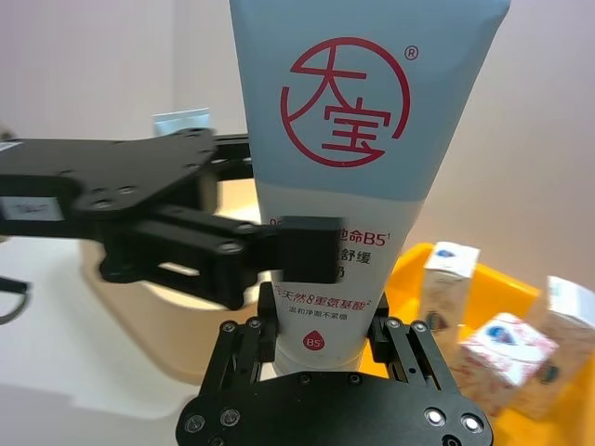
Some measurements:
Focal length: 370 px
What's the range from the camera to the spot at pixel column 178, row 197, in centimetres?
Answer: 12.0
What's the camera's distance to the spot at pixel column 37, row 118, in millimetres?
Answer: 558
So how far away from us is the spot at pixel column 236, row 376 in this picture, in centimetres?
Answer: 13.2
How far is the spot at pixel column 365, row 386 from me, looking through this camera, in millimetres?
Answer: 117
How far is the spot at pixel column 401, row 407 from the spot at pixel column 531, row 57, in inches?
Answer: 15.1
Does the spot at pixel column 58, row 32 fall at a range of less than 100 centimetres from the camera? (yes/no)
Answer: Yes.
